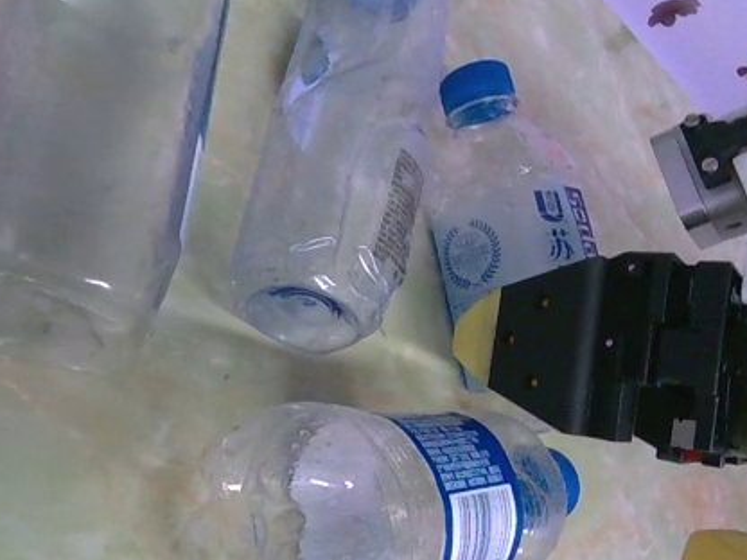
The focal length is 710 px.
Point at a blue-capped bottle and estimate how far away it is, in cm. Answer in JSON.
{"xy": [345, 162], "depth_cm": 20.8}
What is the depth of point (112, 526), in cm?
18.3
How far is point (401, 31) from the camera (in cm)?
25.8
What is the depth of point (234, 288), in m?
0.219
